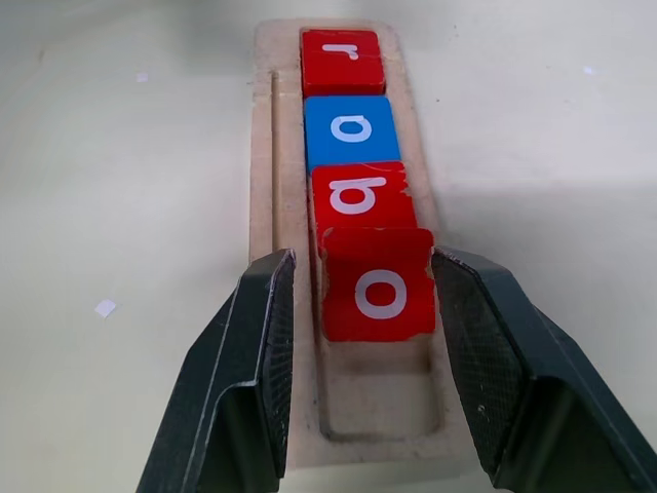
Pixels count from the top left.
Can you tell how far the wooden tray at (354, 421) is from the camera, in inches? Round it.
It's roughly 4 in from the lens.
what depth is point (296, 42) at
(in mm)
Estimated at 170 mm.
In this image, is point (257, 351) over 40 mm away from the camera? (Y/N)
Y
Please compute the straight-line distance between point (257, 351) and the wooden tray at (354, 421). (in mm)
approx 51 mm
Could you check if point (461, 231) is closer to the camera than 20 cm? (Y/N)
Y
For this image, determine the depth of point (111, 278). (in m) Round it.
Maybe 0.12 m.
